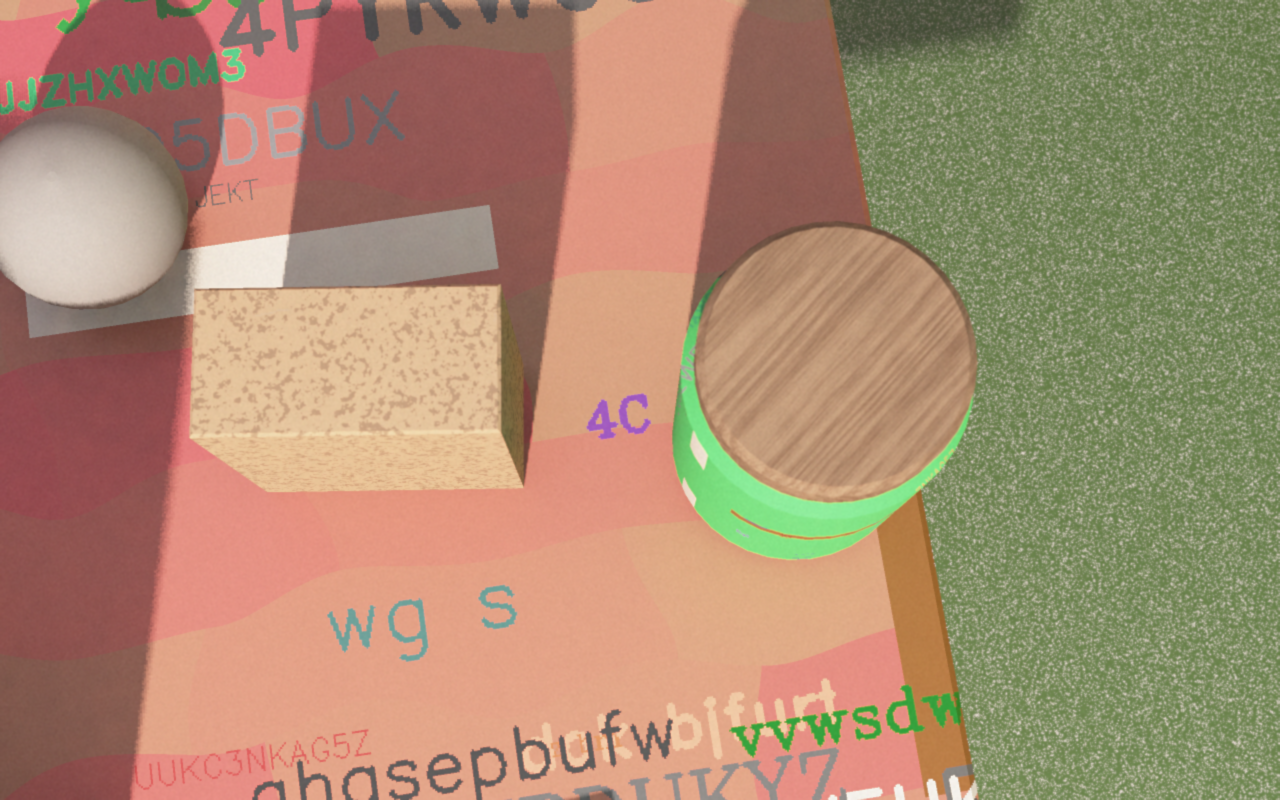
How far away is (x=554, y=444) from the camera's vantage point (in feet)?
1.690

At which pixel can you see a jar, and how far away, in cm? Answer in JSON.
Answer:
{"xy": [820, 388], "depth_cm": 39.8}

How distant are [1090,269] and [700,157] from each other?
84.7 centimetres

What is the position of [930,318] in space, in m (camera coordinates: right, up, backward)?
(0.066, 0.018, -0.401)

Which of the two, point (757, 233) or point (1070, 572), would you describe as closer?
point (757, 233)

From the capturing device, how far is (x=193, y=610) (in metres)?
0.505

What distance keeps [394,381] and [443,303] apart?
0.87 inches

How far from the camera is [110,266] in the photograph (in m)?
0.480

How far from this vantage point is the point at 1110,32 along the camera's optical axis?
1.353m

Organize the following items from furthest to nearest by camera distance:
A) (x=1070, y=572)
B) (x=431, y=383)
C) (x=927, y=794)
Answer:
(x=1070, y=572) → (x=927, y=794) → (x=431, y=383)

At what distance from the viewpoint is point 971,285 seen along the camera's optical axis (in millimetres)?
1315

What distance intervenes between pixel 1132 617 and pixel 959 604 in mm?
124

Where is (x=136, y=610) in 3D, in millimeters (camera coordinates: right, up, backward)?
(-143, -60, -505)

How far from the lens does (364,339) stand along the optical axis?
0.424 m

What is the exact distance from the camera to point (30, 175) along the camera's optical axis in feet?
1.545

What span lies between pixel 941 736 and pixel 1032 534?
80.5cm

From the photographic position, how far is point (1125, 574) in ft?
4.182

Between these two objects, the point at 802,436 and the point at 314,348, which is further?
the point at 314,348
